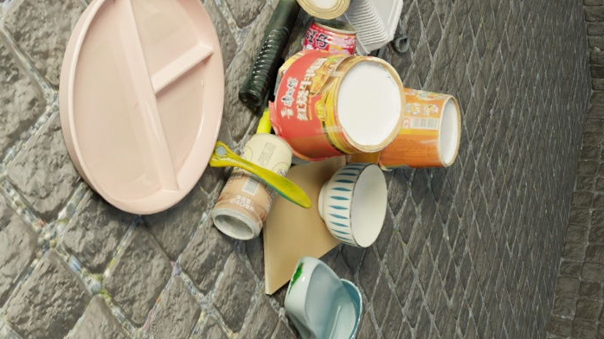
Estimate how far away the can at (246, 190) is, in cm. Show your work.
Edge pixels: (278, 136), (228, 236)
True size: about 12.7 cm
Size in the image = sqrt((278 - 228)^2 + (236 - 136)^2) = 112 px
Focal length: about 790 px
Distance = focal length * true size / size in the image = 790 * 12.7 / 112 = 89.6 cm
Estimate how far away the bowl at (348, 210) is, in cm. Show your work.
Edge pixels: (356, 163), (356, 246)
True size: about 11.5 cm
Size in the image = 246 - 163 = 83 px
Distance = focal length * true size / size in the image = 790 * 11.5 / 83 = 109.5 cm
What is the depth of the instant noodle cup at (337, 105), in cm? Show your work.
Edge pixels: (268, 105), (403, 105)
True size: about 15.8 cm
Size in the image = 403 - 268 = 135 px
Distance = focal length * true size / size in the image = 790 * 15.8 / 135 = 92.5 cm
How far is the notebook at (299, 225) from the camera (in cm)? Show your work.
Edge pixels: (345, 156), (267, 294)
True size: about 21.3 cm
Size in the image = sqrt((345 - 267)^2 + (294 - 156)^2) = 159 px
Distance = focal length * true size / size in the image = 790 * 21.3 / 159 = 105.8 cm
